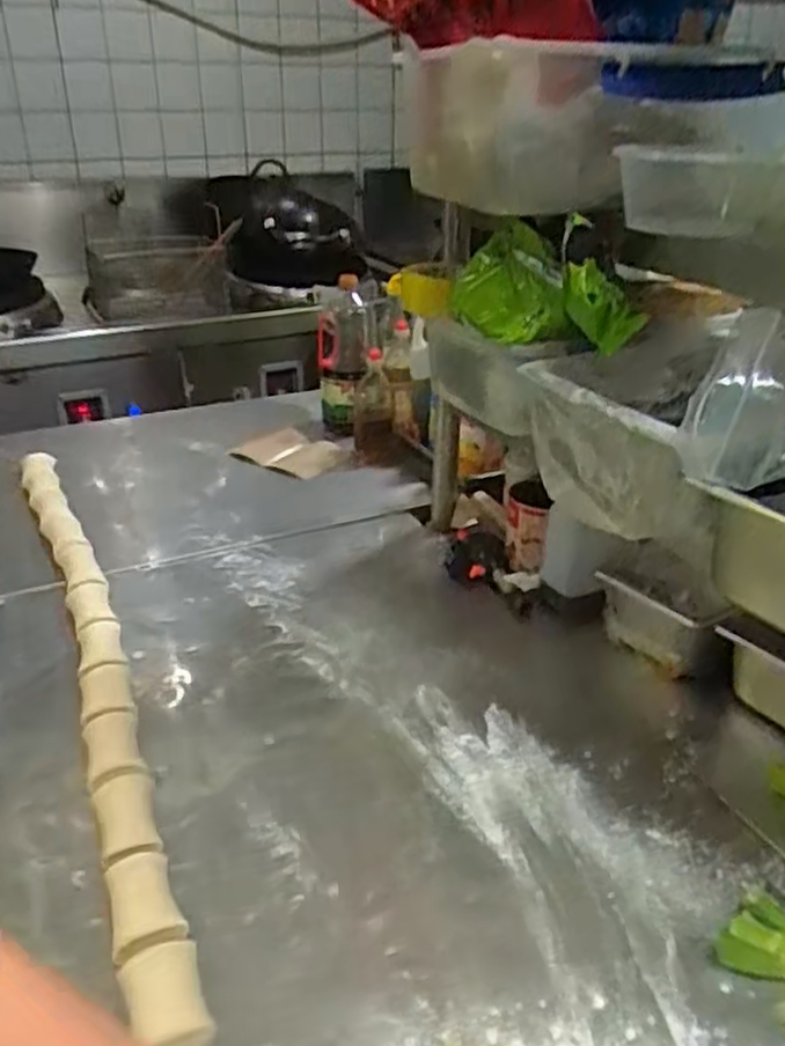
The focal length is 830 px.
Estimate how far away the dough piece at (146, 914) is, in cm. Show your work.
Edge pixels: (129, 855), (158, 942)
Actual size ≈ 7.2 cm
Size in the image = sqrt((158 - 129)^2 + (942 - 855)^2) = 92 px
Distance = focal length * actual size / size in the image = 830 * 7.2 / 92 = 65.0 cm
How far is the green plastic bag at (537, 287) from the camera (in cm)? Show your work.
Edge pixels: (470, 257), (629, 342)
Actual size ≈ 18.5 cm
Size in the image = sqrt((629 - 470)^2 + (342 - 257)^2) = 180 px
Distance = focal length * actual size / size in the image = 830 * 18.5 / 180 = 85.3 cm
